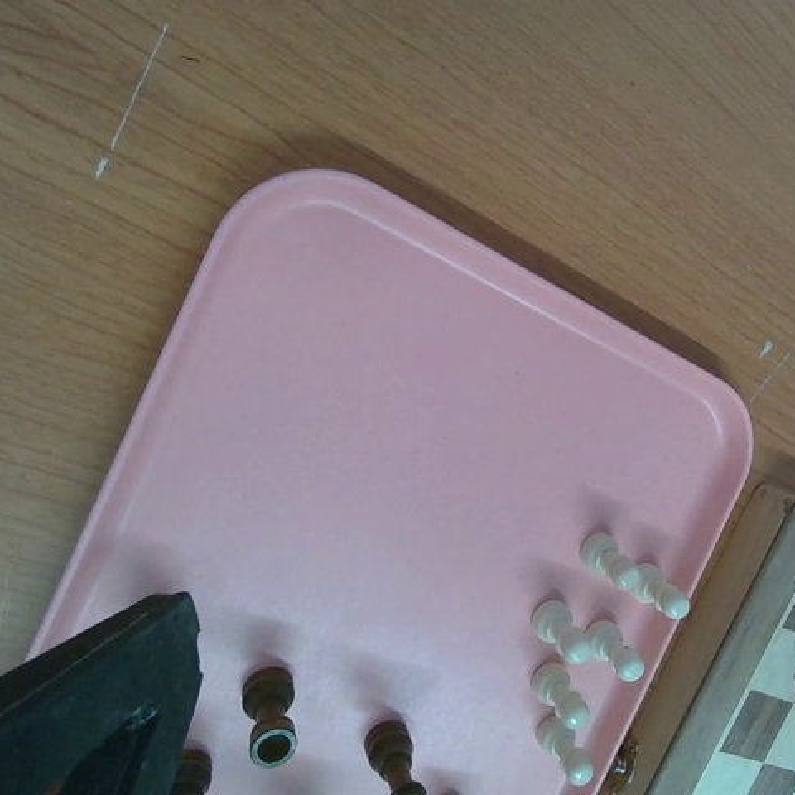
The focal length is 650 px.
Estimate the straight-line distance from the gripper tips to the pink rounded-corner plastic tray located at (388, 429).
5.3 in.
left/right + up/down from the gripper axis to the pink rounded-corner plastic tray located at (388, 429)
Left 1.5 in, down 1.2 in.
